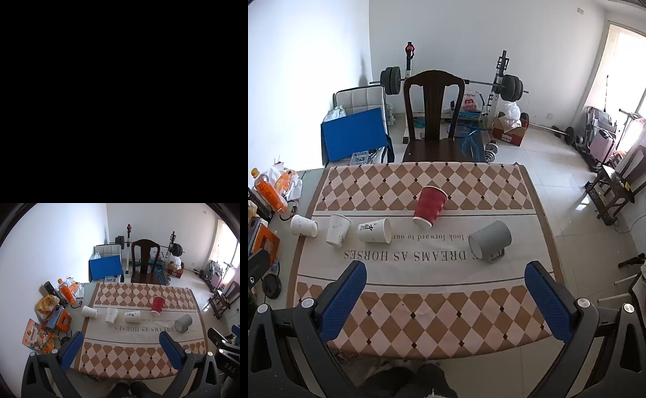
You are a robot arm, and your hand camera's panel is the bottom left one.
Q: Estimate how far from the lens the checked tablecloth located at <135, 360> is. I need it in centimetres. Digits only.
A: 42.6
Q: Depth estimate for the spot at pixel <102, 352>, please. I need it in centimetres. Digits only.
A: 45.8
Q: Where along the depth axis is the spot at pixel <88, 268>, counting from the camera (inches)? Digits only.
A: 44.6
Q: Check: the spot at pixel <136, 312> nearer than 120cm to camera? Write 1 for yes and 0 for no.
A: 1
